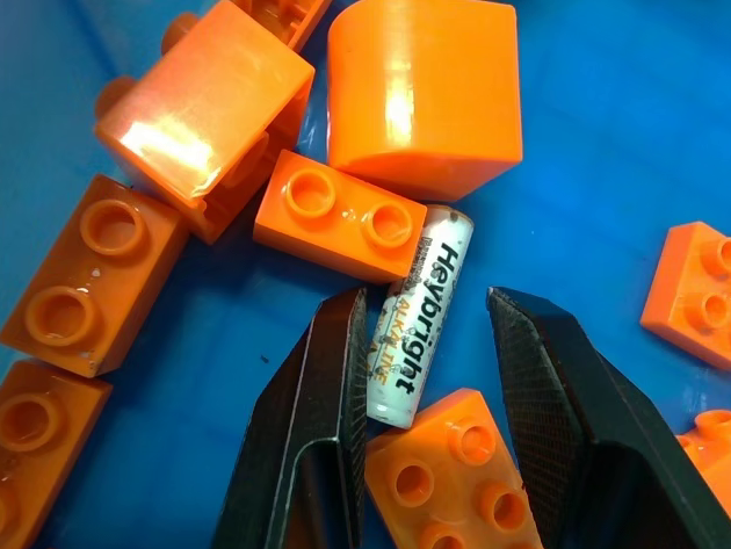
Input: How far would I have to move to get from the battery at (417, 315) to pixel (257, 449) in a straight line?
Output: 51 mm
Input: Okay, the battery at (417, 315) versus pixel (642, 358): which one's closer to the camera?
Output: the battery at (417, 315)
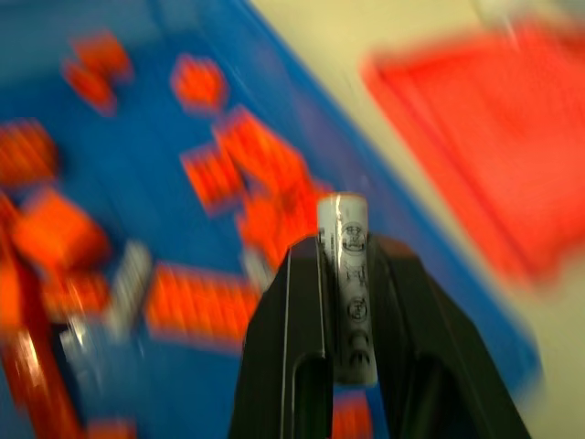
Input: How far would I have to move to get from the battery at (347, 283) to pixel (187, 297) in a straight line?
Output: 137 mm
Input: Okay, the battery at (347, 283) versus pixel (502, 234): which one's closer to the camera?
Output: the battery at (347, 283)
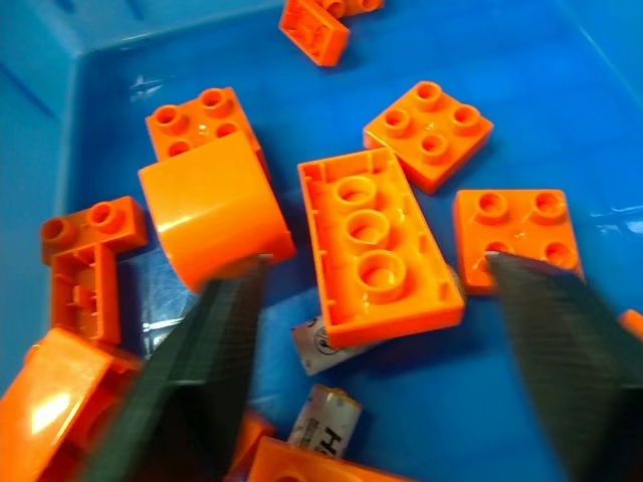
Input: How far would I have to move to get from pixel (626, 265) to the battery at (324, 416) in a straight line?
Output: 101 mm
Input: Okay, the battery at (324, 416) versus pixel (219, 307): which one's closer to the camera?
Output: pixel (219, 307)
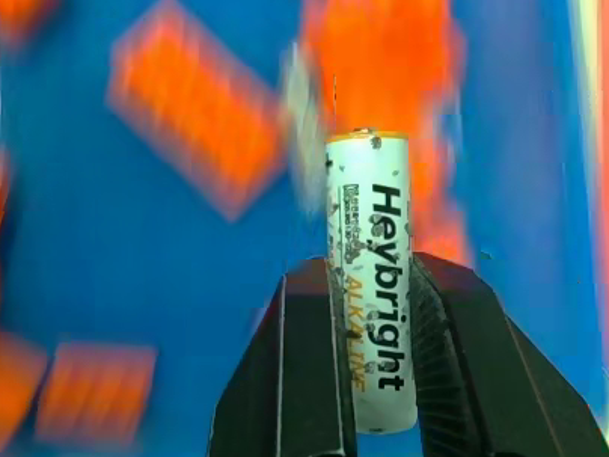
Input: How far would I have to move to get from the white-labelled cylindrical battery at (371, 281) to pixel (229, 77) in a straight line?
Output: 140 mm
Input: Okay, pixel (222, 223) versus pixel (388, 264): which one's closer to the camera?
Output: pixel (388, 264)
